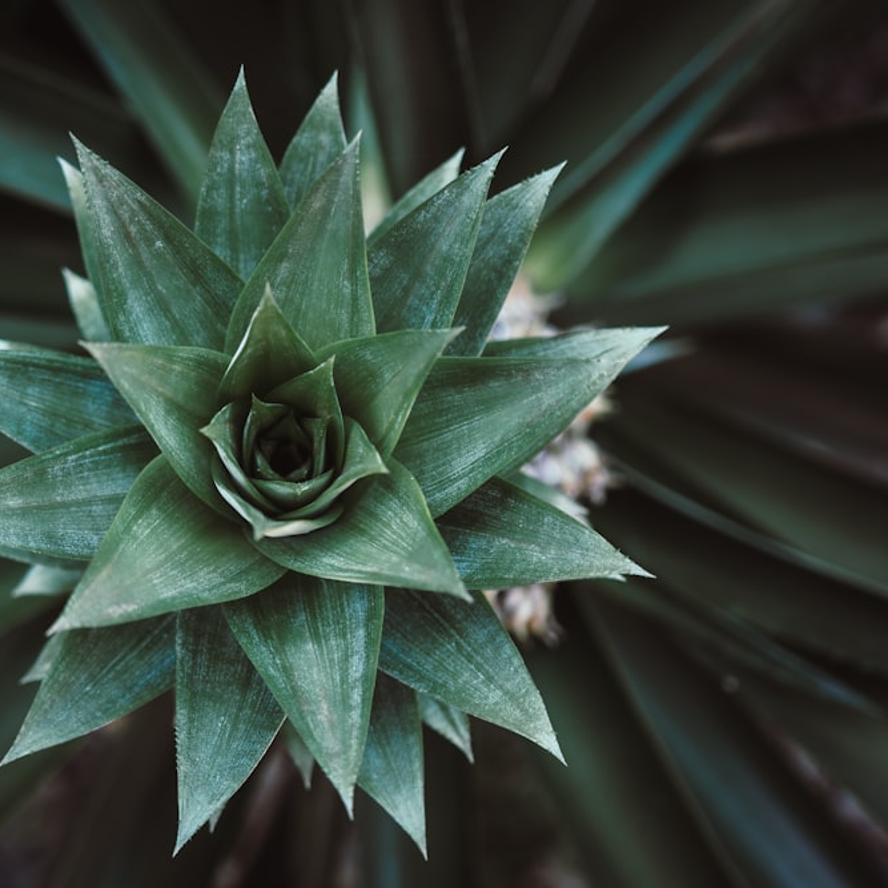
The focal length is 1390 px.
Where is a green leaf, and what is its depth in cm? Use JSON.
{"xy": [501, 413], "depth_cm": 32.8}
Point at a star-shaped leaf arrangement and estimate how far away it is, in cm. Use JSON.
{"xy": [284, 467], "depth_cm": 36.1}
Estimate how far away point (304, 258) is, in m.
0.33
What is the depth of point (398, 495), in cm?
32.5
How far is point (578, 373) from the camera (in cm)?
32.1
